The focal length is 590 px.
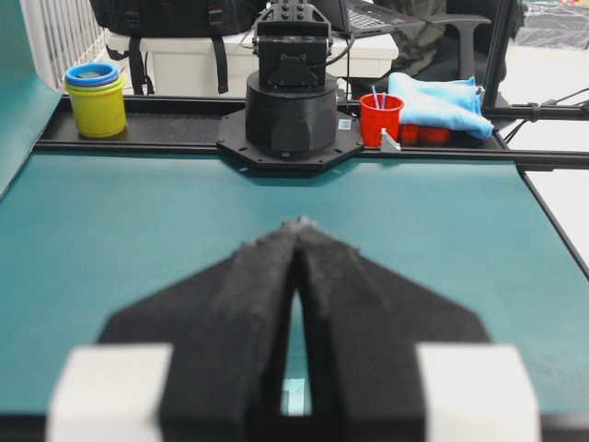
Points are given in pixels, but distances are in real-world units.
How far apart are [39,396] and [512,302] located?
1.337 ft

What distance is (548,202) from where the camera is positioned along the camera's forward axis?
0.692 m

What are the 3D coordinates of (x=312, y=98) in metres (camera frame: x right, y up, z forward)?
(0.033, 0.139, 0.681)

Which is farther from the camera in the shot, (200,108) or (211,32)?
(211,32)

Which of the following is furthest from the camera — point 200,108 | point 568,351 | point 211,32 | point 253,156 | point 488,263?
point 211,32

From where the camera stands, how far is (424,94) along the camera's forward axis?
0.880 metres

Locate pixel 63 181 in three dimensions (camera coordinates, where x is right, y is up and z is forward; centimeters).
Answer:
(-26.9, 4.3, 71.6)

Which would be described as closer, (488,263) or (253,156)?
(488,263)

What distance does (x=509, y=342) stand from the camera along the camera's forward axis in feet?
1.606

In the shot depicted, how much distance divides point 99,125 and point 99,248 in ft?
0.910

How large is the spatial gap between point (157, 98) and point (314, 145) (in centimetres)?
31.7

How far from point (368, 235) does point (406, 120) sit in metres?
0.254

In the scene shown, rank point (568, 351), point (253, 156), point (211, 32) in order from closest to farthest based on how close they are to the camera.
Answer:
point (568, 351) → point (253, 156) → point (211, 32)

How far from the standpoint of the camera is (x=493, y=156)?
2.570 ft

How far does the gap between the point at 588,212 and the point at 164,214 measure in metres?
0.487

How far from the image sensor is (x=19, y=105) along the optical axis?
761 millimetres

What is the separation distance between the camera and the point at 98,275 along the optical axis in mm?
561

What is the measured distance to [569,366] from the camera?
46.6 cm

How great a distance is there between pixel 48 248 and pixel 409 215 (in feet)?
1.287

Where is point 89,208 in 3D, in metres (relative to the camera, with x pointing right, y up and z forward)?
(-0.220, 0.010, 0.664)

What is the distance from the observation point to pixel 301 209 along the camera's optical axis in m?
0.674

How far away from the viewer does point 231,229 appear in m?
0.639

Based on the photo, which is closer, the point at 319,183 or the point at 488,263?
the point at 488,263
